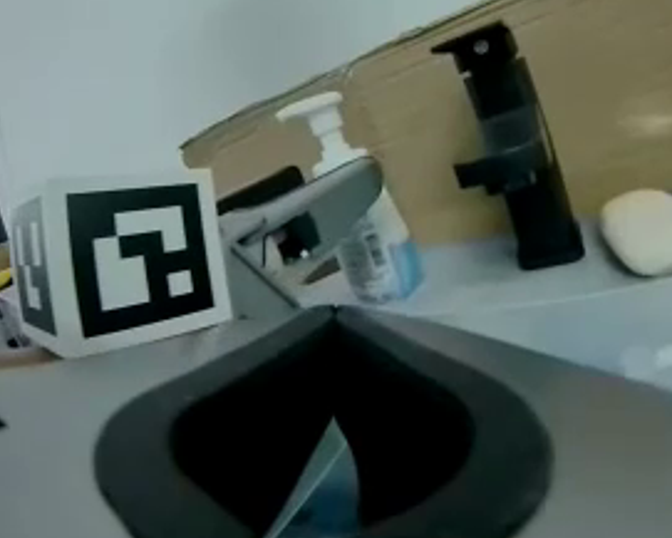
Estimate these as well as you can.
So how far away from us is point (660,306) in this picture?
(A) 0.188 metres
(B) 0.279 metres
A
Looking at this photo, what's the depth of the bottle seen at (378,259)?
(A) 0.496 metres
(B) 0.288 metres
B
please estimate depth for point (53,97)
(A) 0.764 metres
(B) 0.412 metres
A
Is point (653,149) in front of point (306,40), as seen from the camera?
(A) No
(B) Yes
B
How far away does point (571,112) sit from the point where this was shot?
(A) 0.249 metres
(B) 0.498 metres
A
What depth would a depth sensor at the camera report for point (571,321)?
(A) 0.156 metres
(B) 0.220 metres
B
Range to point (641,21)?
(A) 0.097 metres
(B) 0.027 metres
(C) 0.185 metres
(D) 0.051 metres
C
